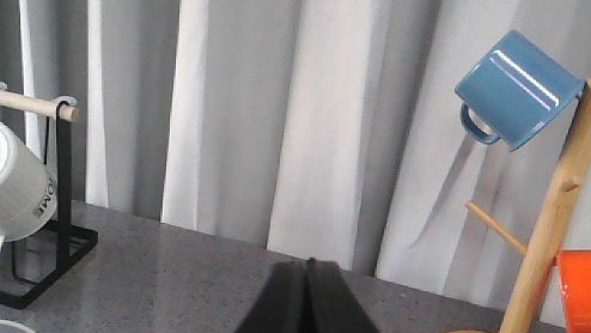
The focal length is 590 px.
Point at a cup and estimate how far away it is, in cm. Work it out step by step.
Pixel: (515, 89)
Edge pixels: (479, 61), (544, 125)
Size in the image = sqrt((544 - 479)^2 + (125 - 61)^2) = 91 px
Real size: about 6.6 cm
Distance = focal length * real size / size in the image = 590 * 6.6 / 91 = 42.8 cm
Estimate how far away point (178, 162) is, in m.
0.685
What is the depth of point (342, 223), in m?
0.664
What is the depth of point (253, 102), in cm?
67.0
